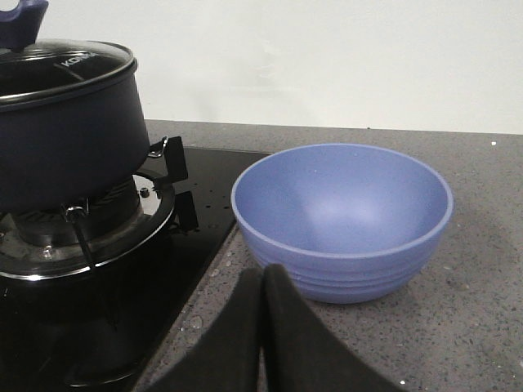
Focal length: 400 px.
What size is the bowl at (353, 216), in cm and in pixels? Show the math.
Actual span ≈ 12.3 cm
Edges: (238, 223), (446, 223)
Span in pixels = 446 - 238 = 208 px
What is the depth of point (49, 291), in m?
0.308
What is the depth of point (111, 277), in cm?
31.9
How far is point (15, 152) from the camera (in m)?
0.265
